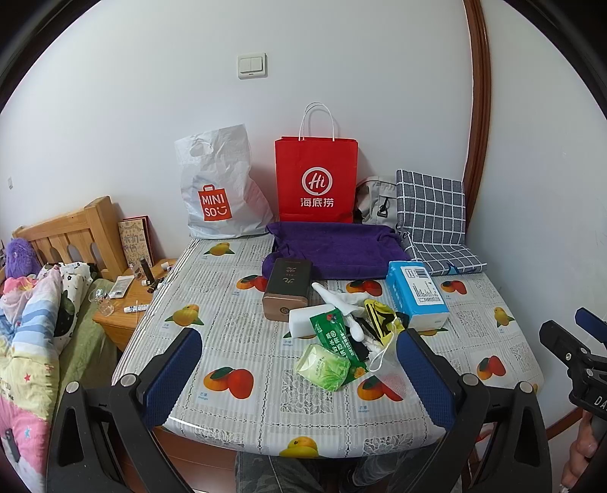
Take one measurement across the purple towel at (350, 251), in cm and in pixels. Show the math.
Real size ≈ 33.9 cm
Edges: (274, 249), (405, 253)
Size in the image = √((405 - 274)² + (253 - 249)²) = 131 px
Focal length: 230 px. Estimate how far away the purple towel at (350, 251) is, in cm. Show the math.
Distance from the camera = focal length × real size / size in the image = 230 × 33.9 / 131 = 59.5 cm
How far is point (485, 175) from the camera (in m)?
0.624
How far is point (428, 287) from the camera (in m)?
0.422
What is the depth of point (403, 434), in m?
0.250
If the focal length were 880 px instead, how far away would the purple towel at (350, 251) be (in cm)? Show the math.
Distance from the camera = focal length × real size / size in the image = 880 × 33.9 / 131 = 227.7 cm
